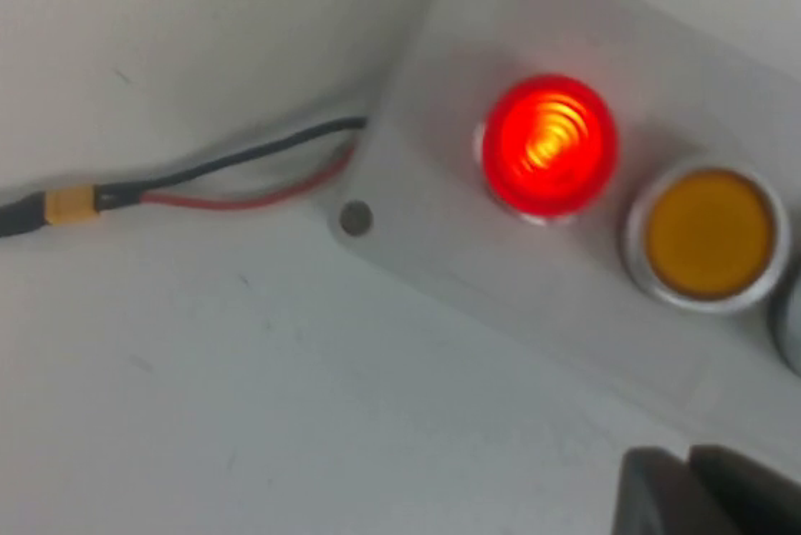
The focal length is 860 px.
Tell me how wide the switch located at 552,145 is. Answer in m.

0.028 m

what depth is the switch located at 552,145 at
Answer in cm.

17.9 cm

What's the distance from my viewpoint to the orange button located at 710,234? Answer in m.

0.184 m

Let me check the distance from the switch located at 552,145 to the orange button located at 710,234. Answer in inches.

1.5 in

